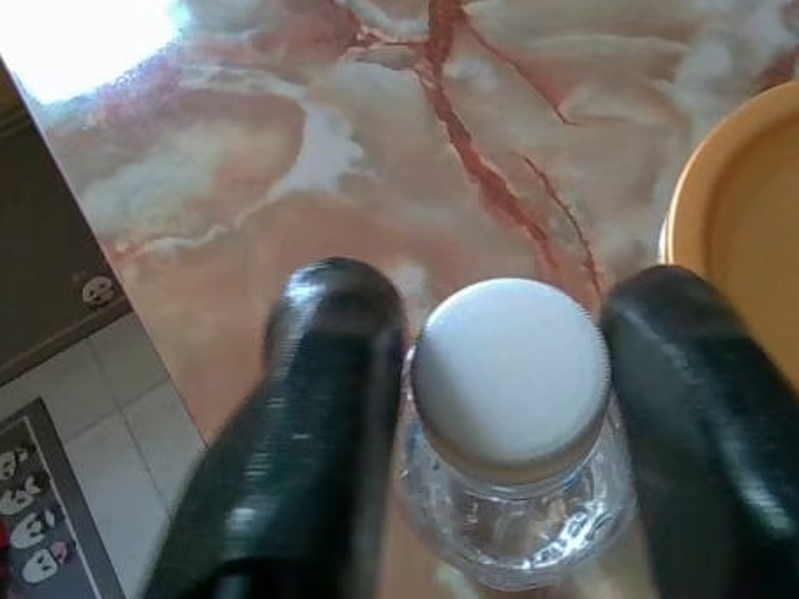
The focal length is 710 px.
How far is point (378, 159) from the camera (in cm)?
27.1
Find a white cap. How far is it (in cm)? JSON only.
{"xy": [510, 363], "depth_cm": 9.5}
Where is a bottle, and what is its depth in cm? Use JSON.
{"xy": [514, 469], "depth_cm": 9.2}
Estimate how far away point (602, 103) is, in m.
0.277
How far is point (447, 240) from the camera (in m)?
0.254
